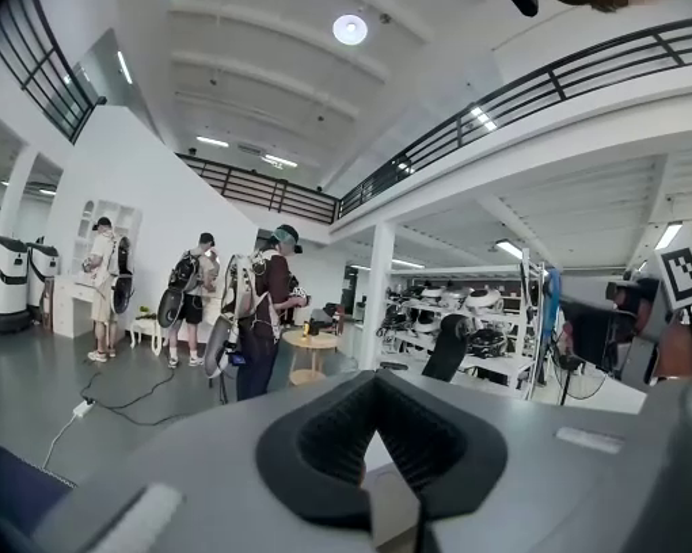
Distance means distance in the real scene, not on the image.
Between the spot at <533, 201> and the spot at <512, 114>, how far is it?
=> around 117 cm
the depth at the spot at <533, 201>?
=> around 193 cm
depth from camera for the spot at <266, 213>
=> around 463 cm
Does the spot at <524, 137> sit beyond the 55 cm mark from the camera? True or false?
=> true
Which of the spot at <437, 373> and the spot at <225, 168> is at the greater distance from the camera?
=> the spot at <225, 168>
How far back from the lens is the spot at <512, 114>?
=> around 154 cm
